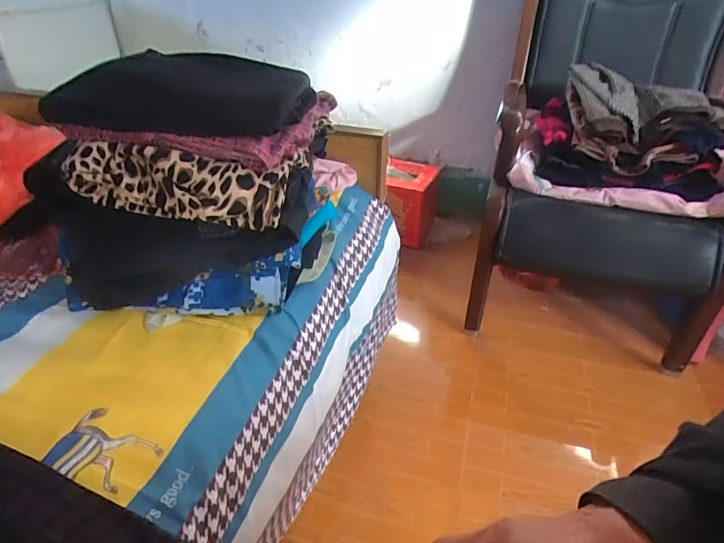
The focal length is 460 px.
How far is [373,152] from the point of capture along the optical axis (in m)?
0.941

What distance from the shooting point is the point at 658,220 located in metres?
1.097

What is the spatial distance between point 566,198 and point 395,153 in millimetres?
843

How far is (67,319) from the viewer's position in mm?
656

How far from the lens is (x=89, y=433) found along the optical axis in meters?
0.518

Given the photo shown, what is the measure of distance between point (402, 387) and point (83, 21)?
1516mm

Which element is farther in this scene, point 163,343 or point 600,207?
point 600,207

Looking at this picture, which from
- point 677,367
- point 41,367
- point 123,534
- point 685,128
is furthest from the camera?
point 677,367

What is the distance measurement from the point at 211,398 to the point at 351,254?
15.06 inches

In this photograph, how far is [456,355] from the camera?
1.380 metres

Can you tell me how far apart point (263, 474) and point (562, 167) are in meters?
1.027

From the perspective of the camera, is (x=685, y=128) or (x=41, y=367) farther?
(x=685, y=128)

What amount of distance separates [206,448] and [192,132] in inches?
14.86

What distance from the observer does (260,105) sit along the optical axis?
0.560 metres

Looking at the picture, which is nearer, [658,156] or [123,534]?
[123,534]

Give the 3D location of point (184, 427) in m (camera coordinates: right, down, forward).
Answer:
(-0.212, 0.186, 0.545)

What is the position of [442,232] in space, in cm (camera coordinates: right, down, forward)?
(31.8, -15.4, 181.8)

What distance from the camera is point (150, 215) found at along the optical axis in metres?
0.580

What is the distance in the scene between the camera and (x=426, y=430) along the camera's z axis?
1.148m

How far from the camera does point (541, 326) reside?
146.2 cm

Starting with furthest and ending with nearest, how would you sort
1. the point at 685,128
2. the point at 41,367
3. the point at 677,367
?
the point at 677,367 > the point at 685,128 > the point at 41,367

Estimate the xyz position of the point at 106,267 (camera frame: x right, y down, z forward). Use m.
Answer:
(-0.353, -0.005, 0.632)

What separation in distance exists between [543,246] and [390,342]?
20.70 inches
